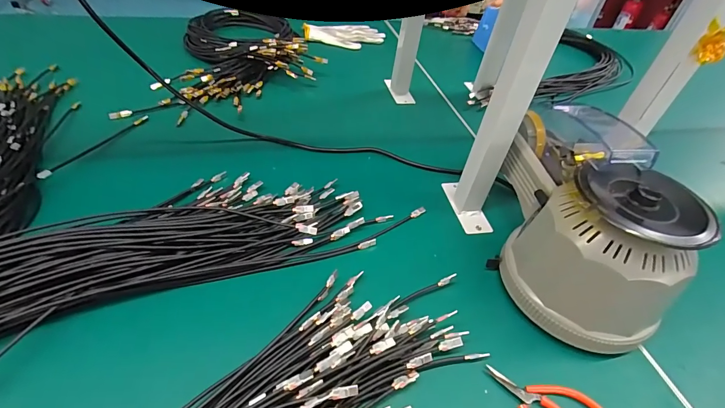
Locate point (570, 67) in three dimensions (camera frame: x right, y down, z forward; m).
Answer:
(0.594, -0.389, 1.050)

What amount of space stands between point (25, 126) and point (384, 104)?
573 mm

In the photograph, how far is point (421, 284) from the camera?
1.337 feet

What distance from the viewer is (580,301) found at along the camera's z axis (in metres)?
0.362

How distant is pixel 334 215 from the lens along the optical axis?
46.8cm

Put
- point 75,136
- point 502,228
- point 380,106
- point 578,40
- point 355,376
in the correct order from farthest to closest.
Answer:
point 578,40, point 380,106, point 75,136, point 502,228, point 355,376

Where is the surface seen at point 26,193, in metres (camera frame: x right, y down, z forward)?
(-0.403, -0.013, 0.442)

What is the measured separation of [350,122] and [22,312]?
497mm

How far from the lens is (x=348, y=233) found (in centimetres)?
45.1

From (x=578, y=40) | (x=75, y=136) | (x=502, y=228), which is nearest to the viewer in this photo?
(x=502, y=228)

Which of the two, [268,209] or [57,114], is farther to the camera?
[57,114]

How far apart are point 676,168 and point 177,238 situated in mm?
893

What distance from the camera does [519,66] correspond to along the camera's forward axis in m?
0.365

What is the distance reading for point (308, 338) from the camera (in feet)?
1.113

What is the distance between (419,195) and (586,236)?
227 mm

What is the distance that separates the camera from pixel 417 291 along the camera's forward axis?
399mm

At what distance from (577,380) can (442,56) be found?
0.947 meters

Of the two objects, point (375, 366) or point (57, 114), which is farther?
point (57, 114)

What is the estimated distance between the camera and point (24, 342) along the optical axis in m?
0.317

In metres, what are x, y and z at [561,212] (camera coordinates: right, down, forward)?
(0.192, 0.008, 0.356)

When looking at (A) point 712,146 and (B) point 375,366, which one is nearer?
(B) point 375,366

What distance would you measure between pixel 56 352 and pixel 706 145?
3.639 feet

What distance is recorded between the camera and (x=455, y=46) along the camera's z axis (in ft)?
3.497
